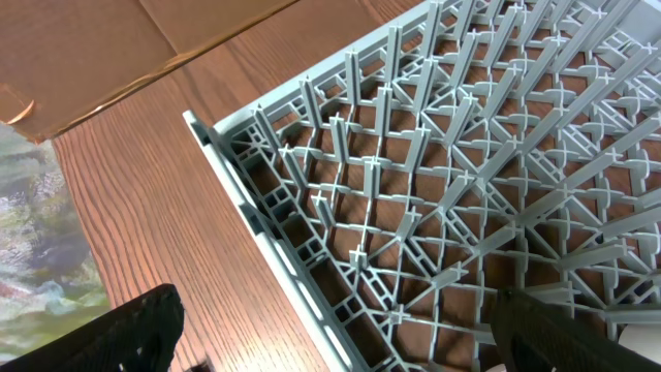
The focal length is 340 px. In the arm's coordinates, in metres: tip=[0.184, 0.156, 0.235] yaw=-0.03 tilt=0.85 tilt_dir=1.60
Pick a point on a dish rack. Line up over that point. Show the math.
Dish rack: at (434, 186)
Going straight down, the gripper lands at: (348, 319)
Gap right in the image ≈ 0.092 m
Gap up in the image ≈ 0.132 m
Image right, in the arm's axes = (cos(yaw), sin(yaw)) = (cos(-0.03), sin(-0.03)) = (1.000, -0.030)
Image up, in the arm's axes = (-sin(yaw), cos(yaw)) = (0.030, 1.000)
Move = gap right × image right + gap up × image up = 0.092 × (1.000, -0.030) + 0.132 × (0.030, 1.000) = (0.096, 0.129) m
Goal = tip + move = (0.184, 0.156) + (0.096, 0.129) = (0.280, 0.285) m
Length of the move = √(0.096² + 0.129²) = 0.161 m
Lined up to begin with (within 0.02 m)? 0.161 ≥ 0.02, so no
